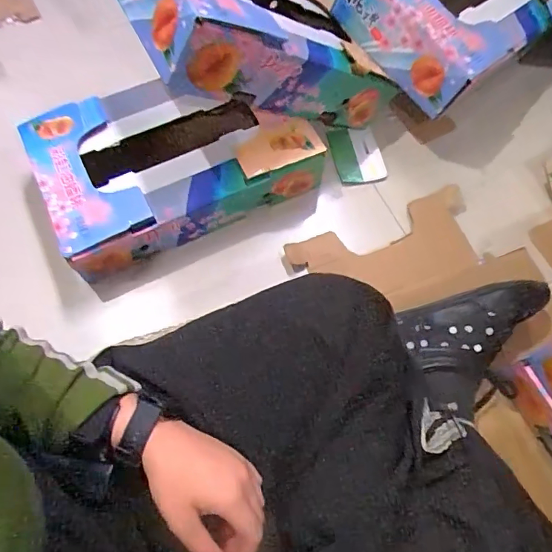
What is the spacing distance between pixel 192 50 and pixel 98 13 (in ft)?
1.754

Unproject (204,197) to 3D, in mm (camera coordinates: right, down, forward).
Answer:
(-104, -114, 690)

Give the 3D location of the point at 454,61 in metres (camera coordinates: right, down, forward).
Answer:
(0.255, -0.307, 0.679)

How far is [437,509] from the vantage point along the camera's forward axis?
49.5cm

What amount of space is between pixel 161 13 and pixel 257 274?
0.384 m

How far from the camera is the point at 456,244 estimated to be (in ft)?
2.429

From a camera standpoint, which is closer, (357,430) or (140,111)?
(357,430)

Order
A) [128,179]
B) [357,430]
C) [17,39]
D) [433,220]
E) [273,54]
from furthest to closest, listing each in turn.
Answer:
[17,39], [433,220], [128,179], [273,54], [357,430]

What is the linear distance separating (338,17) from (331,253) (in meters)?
0.379

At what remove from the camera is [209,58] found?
1.836 ft

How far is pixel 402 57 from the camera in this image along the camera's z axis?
0.725 meters

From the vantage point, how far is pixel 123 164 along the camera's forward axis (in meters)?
0.698

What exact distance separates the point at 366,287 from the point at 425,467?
203 mm

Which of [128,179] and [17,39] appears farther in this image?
[17,39]

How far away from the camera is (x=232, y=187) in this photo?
69.9 cm

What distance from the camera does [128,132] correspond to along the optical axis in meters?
0.716

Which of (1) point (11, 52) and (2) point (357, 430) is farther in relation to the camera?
(1) point (11, 52)

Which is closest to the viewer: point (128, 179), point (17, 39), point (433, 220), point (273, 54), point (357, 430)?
point (357, 430)

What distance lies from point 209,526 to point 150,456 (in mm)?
80

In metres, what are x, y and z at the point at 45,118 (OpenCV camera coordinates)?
(-0.347, -0.238, 0.715)

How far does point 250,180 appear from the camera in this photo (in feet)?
2.286

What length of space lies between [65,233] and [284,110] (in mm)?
346

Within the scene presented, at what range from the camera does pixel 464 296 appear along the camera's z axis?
63.4 cm
